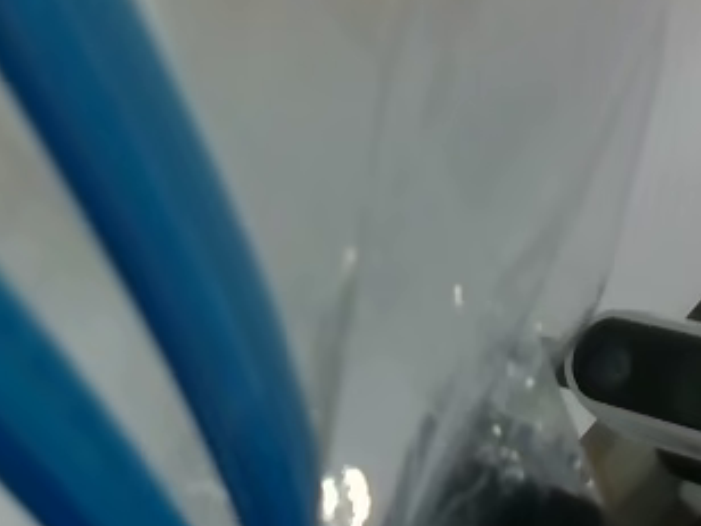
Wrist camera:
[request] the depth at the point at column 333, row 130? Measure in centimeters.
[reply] 32.9 cm
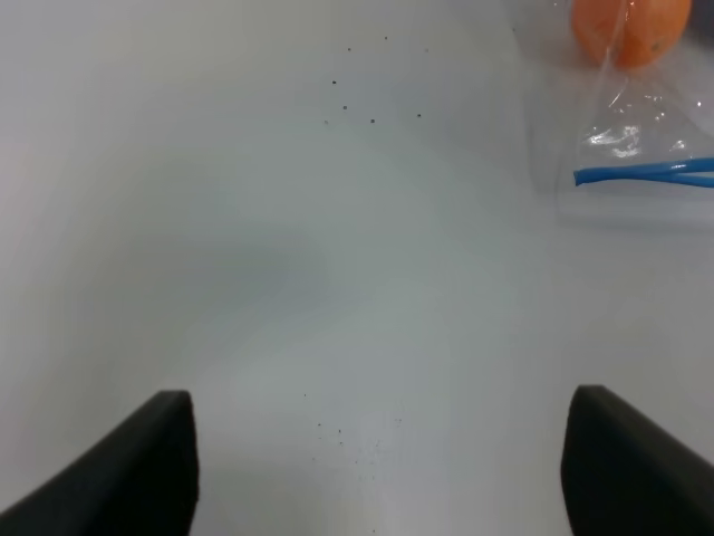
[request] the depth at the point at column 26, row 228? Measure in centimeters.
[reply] 44.1 cm
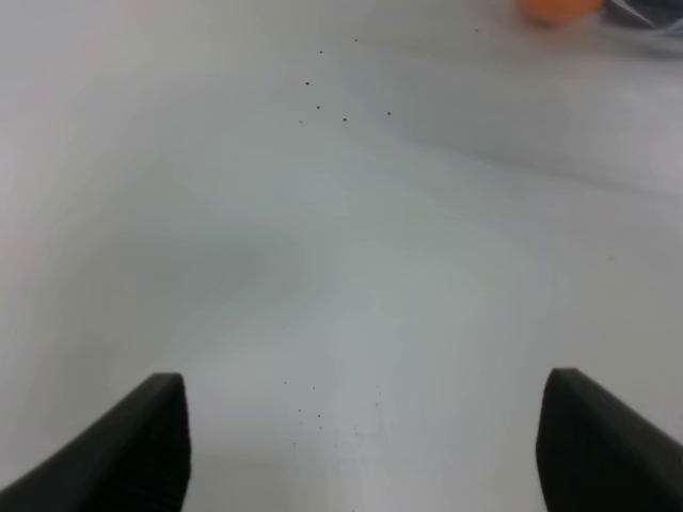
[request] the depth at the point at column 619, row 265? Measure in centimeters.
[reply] 42.0 cm
